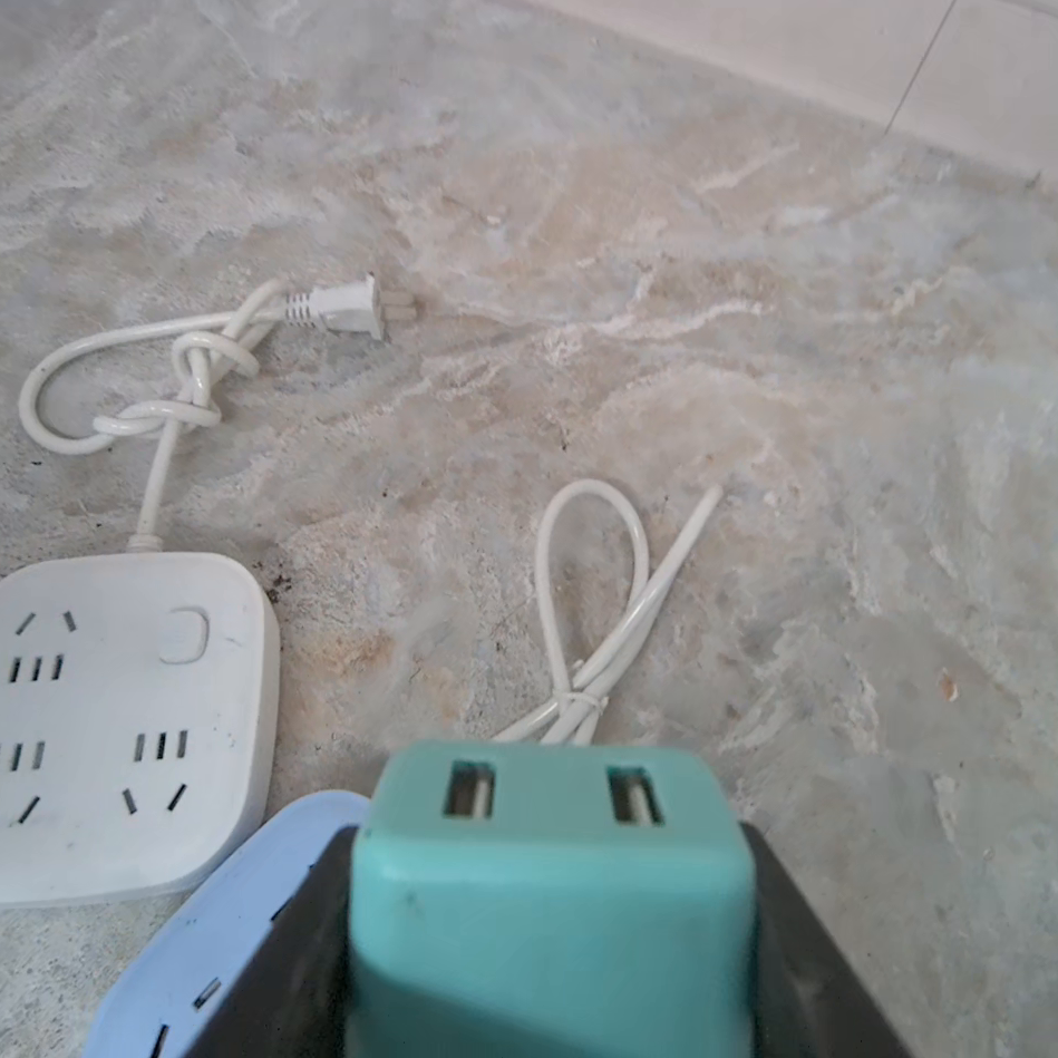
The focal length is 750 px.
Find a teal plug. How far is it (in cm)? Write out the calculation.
Pixel: (549, 872)
Opposite edges: (350, 900), (755, 900)
Apparent span = 755 − 350 = 405 px
True span ≈ 3.9 cm
Depth = focal length × true span / apparent span = 750 × 3.9 / 405 = 7.2 cm
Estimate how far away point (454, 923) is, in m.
0.07
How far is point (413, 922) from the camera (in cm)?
7.2
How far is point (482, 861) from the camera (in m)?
0.07
